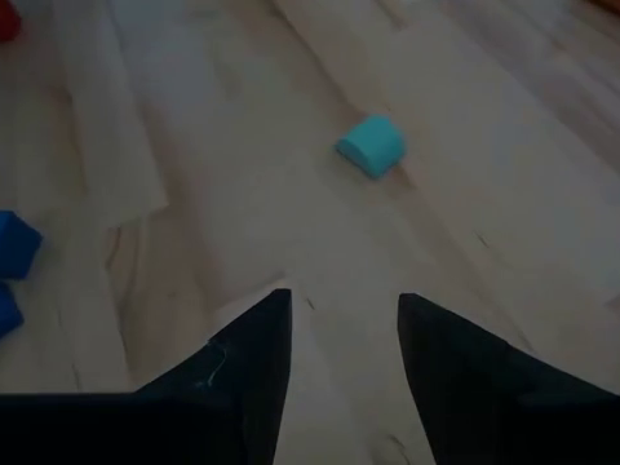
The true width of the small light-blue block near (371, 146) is 3.4 cm.
